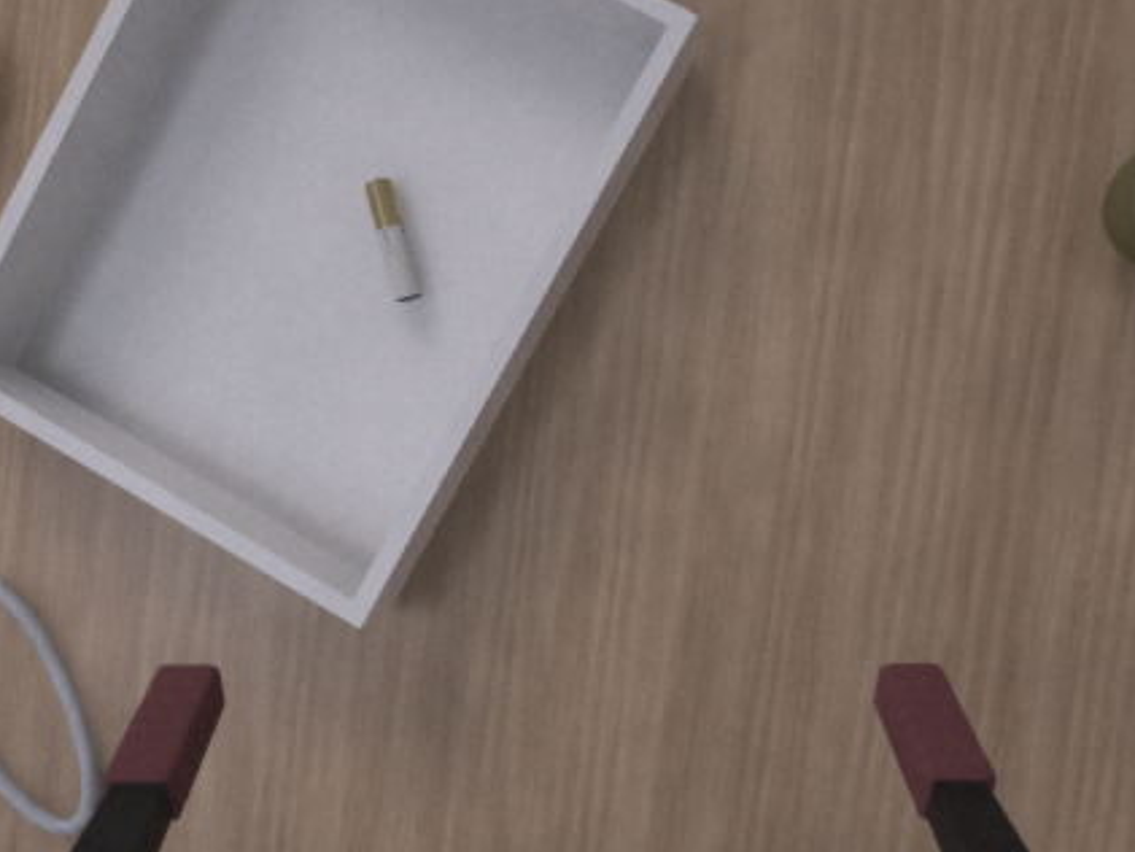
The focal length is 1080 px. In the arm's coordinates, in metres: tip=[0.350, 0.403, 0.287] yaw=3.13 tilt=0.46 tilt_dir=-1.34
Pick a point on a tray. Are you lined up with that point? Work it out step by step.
Tray: at (246, 211)
Going straight down, the gripper lands at: (631, 510)
Offset right in the picture ~ -0.144 m
Offset up in the picture ~ 0.111 m
Picture right, in the arm's axes = (cos(yaw), sin(yaw)) = (cos(3.13), sin(3.13)) = (-1.000, 0.012)
Picture up, in the arm's axes = (-sin(yaw), cos(yaw)) = (-0.012, -1.000)
Move = offset right * picture right + offset up * picture up = -0.144 * (-1.000, 0.012) + 0.111 * (-0.012, -1.000) = (0.143, -0.113) m
Goal = tip + move = (0.350, 0.403) + (0.143, -0.113) = (0.493, 0.290) m
Length of the move = sqrt(0.143**2 + (-0.113)**2) = 0.182 m
Lined up (within 0.02 m)? 0.182 >= 0.02, so no
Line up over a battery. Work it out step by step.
Battery: at (392, 241)
Going straight down, the gripper lands at: (631, 510)
Offset right in the picture ~ -0.086 m
Offset up in the picture ~ 0.097 m
Picture right, in the arm's axes = (cos(yaw), sin(yaw)) = (cos(3.13), sin(3.13)) = (-1.000, 0.012)
Picture up, in the arm's axes = (-sin(yaw), cos(yaw)) = (-0.012, -1.000)
Move = offset right * picture right + offset up * picture up = -0.086 * (-1.000, 0.012) + 0.097 * (-0.012, -1.000) = (0.085, -0.098) m
Goal = tip + move = (0.350, 0.403) + (0.085, -0.098) = (0.435, 0.305) m
Length of the move = sqrt(0.085**2 + (-0.098)**2) = 0.130 m
Lined up already (within 0.02 m)? 0.130 >= 0.02, so no
